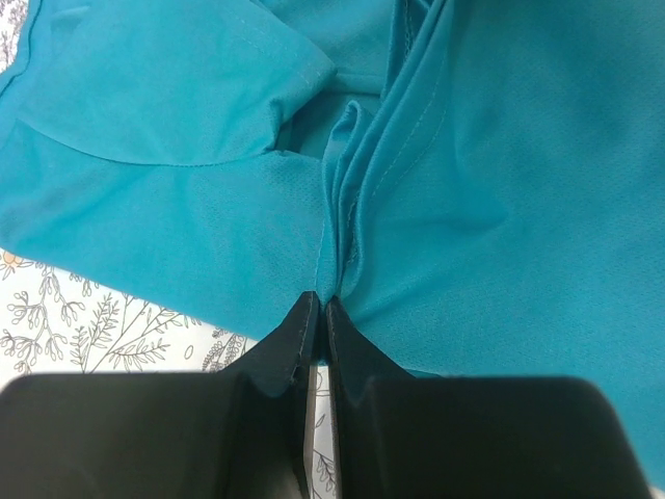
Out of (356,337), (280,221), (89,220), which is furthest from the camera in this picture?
(89,220)

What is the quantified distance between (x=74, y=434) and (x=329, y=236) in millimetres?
125

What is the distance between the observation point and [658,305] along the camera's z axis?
144 mm

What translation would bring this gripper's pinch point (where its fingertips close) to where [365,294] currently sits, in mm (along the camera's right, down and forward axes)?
(17, -2, 11)

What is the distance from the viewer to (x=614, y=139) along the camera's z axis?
14.7 centimetres

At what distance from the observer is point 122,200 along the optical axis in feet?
0.708

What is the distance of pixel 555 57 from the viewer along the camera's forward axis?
152mm

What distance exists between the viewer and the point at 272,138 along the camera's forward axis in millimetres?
179

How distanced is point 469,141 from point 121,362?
0.692 ft

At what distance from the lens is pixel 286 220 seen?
7.21 inches

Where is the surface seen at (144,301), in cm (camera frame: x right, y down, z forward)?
(-9.9, 2.7, 22.3)

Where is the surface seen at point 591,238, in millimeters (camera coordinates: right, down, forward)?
(101, -6, 152)

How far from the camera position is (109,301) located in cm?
23.0

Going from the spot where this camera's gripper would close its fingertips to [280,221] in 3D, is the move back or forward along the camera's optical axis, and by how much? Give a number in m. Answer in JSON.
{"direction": "forward", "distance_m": 0.035}

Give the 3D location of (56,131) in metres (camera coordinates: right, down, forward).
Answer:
(-0.149, -0.068, 0.224)

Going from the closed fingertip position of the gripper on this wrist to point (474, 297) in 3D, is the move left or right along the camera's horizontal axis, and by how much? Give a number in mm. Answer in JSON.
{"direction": "right", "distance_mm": 60}

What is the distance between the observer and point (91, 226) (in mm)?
222

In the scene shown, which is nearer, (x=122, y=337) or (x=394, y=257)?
(x=394, y=257)

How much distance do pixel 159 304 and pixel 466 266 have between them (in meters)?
0.154

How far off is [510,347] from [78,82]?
0.830ft

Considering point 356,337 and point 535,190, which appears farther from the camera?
point 535,190

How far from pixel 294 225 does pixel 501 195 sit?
8.6 centimetres

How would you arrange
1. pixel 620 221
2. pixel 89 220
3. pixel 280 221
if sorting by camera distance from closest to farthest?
pixel 620 221 < pixel 280 221 < pixel 89 220

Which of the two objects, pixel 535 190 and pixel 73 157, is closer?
pixel 535 190

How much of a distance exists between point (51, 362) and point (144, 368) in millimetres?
67

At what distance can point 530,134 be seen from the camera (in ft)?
0.518

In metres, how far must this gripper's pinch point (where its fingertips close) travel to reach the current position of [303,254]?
0.037
